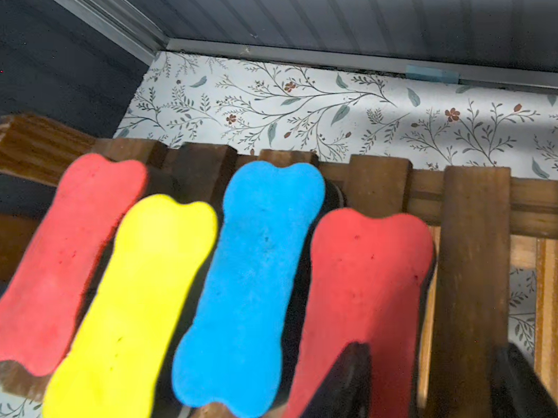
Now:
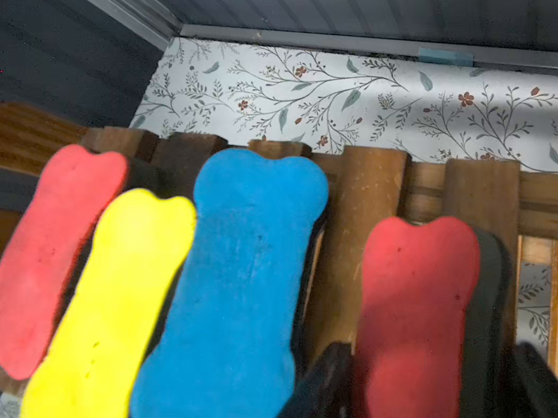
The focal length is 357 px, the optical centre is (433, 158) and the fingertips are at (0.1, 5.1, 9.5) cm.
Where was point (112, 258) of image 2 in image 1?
[134, 259]
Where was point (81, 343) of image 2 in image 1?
[104, 338]
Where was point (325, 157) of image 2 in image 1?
[332, 165]
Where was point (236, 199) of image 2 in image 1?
[251, 204]
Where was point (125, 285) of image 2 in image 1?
[148, 283]
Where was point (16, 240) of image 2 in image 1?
[35, 244]
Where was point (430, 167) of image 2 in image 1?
[428, 174]
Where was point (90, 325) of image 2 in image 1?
[114, 322]
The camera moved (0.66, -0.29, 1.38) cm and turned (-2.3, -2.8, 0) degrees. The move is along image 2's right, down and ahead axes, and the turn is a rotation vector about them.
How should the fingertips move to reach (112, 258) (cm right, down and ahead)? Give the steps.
In image 1: (134, 259)
Lens distortion: small
With the camera's turn undone = (134, 259) rotated by (2.3, 2.8, 0) degrees = (165, 240)
Parallax in x = 165 - 112 = 53 px
Pixels from centre = 165 - 433 = -268 px
Depth = (focal length * move right - pixels from centre * move ahead) / parallax = (357 * 0.66 - (-268) * 1.38) / 53 = (235.62 - (-369.84)) / 53 = 605.46 / 53 = 11.4 cm
Right of the camera ~ -10.3 cm
Down from the camera ~ 3.0 cm
Offset = (right, down, depth) - fingertips = (-10.3, 3.0, 11.4) - (0.1, 5.1, 9.5) = (-10.4, -2.1, 1.9) cm
Would the fingertips close on that exact spot? no
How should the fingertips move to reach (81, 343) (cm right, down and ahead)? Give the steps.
In image 1: (104, 338)
Lens distortion: small
With the camera's turn undone = (104, 338) rotated by (2.3, 2.8, 0) degrees = (140, 313)
Parallax in x = 140 - 81 = 59 px
Pixels from centre = 140 - 433 = -293 px
Depth = (focal length * move right - pixels from centre * move ahead) / parallax = (357 * 0.66 - (-293) * 1.38) / 59 = (235.62 - (-404.34)) / 59 = 639.96 / 59 = 10.8 cm
Right of the camera ~ -10.7 cm
Down from the camera ~ 5.2 cm
Offset = (right, down, depth) - fingertips = (-10.7, 5.2, 10.8) - (0.1, 5.1, 9.5) = (-10.8, 0.1, 1.3) cm
Would the fingertips close on that exact spot? no
